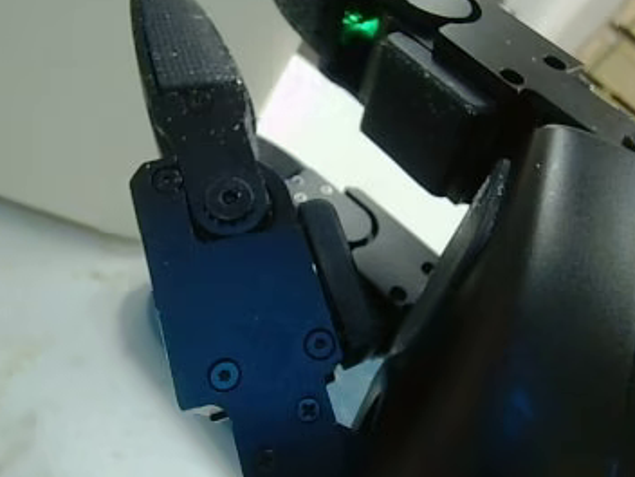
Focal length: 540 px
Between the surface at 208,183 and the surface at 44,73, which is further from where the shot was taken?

the surface at 44,73

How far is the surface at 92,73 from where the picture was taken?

around 18.6 centimeters

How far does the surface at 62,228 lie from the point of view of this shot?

around 21.0 centimeters

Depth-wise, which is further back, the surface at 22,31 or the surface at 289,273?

the surface at 22,31

